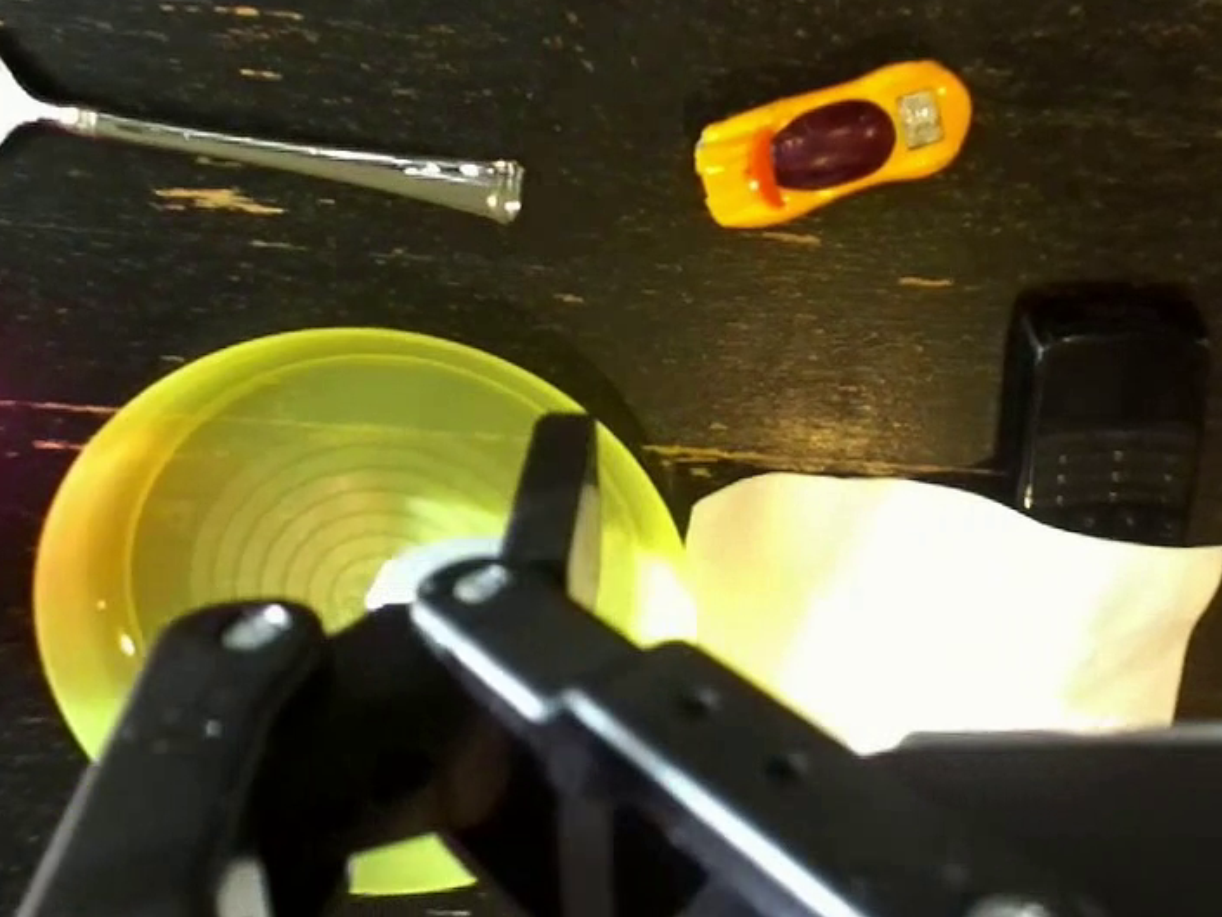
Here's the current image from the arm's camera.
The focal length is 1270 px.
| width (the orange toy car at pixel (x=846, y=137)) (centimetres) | 2.8 |
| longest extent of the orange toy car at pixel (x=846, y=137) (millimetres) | 75 |
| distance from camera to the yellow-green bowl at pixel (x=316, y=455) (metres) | 0.366 |
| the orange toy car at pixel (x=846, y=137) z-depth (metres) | 0.328 |
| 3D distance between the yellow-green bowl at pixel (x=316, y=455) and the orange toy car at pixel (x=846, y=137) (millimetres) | 176 |
